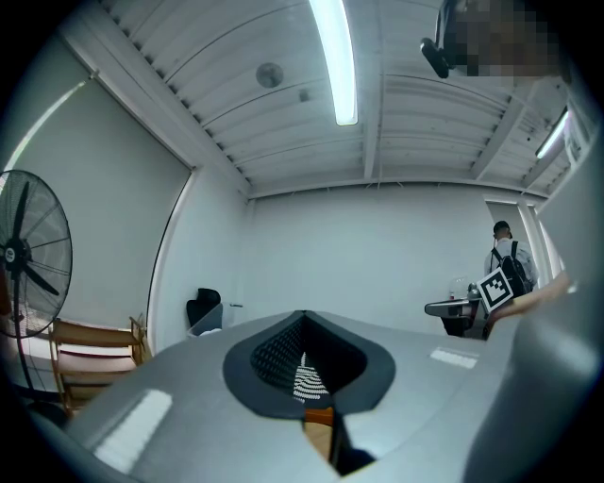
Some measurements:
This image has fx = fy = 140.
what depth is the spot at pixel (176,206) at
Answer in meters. 1.31 m
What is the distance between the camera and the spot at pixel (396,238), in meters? 1.59 m
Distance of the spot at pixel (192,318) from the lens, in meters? 1.14 m
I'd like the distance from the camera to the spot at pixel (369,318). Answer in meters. 1.37 m
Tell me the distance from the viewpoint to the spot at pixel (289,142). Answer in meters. 1.56 m
